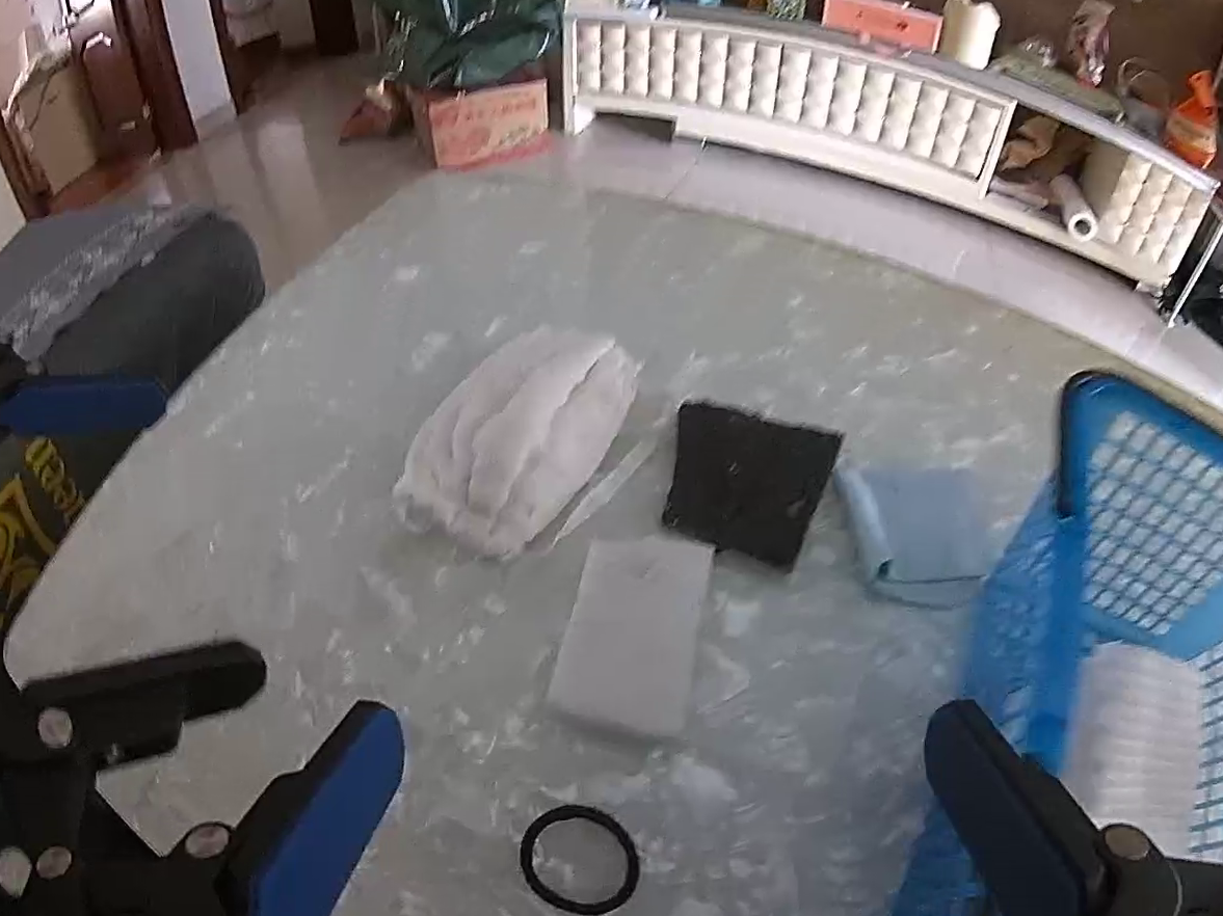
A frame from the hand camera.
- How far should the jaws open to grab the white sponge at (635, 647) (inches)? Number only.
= 2.2
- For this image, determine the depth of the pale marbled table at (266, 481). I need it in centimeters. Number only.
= 31.9
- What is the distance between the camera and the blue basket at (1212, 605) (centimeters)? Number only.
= 23.1
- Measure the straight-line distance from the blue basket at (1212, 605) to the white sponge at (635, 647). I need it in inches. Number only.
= 11.4
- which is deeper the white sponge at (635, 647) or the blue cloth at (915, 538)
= blue cloth
